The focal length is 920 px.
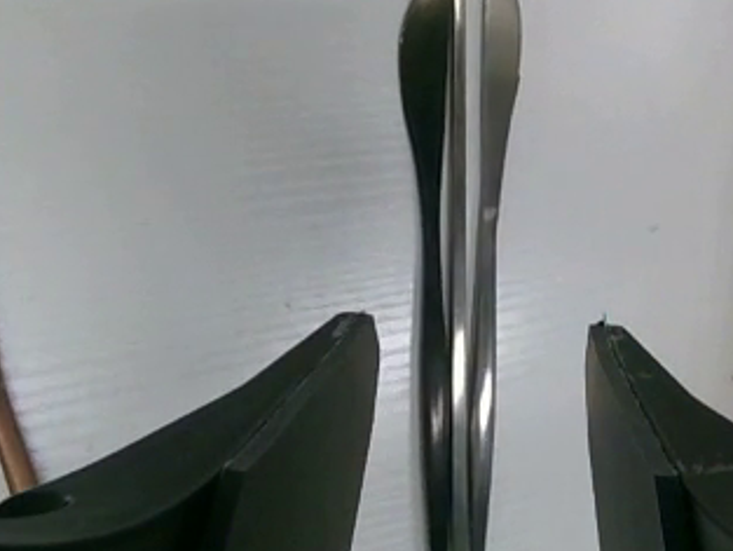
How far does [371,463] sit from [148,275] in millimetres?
97

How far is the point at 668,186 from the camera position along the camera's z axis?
31.8cm

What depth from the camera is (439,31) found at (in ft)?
0.871

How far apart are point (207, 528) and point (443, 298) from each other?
22.0cm

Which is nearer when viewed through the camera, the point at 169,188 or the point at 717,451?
the point at 717,451

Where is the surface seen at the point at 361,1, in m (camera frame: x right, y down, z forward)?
(-0.001, -0.076, 0.254)

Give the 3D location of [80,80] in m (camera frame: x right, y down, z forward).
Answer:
(-0.069, -0.048, 0.235)

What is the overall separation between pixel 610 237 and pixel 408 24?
0.108m

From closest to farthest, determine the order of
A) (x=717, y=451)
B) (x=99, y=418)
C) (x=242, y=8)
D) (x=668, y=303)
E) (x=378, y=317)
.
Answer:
(x=717, y=451), (x=242, y=8), (x=99, y=418), (x=378, y=317), (x=668, y=303)

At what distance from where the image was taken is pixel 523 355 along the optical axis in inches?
12.40

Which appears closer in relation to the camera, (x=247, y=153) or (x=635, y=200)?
(x=247, y=153)

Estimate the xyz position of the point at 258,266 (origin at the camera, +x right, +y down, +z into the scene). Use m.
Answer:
(-0.029, -0.003, 0.268)

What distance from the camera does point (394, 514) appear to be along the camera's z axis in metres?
0.315

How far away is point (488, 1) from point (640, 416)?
196 millimetres

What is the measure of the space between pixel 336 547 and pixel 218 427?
0.039 metres

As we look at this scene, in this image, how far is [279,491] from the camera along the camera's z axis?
99mm

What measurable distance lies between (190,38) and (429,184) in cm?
8.1

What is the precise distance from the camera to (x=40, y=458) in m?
0.262

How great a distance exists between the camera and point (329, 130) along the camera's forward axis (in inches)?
10.34

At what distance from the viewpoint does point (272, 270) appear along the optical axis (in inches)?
10.64

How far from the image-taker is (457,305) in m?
0.295

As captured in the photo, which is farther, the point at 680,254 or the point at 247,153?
the point at 680,254

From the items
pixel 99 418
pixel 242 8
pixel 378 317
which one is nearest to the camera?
pixel 242 8
